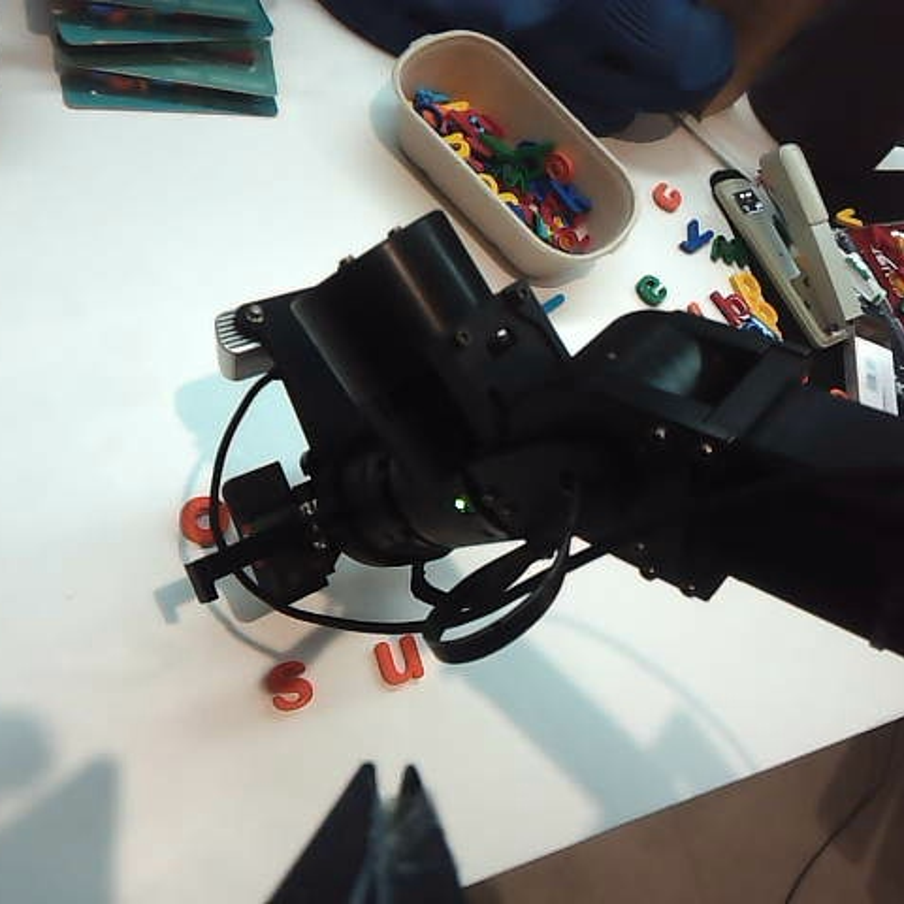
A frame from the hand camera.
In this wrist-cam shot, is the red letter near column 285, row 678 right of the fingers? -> no
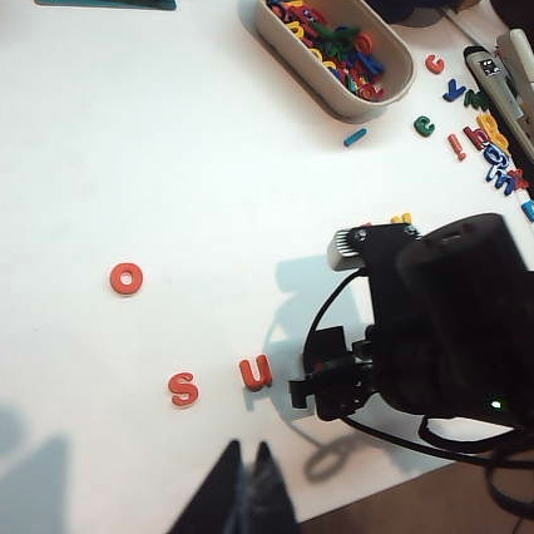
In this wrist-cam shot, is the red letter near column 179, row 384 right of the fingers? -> no
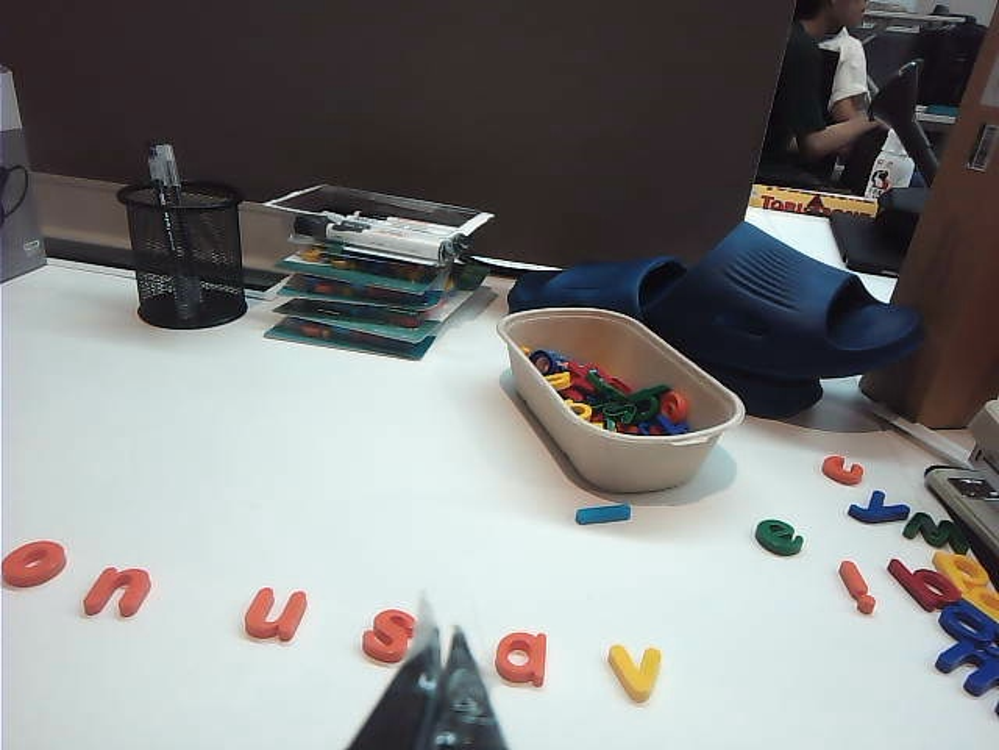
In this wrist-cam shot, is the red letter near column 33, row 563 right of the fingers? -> no
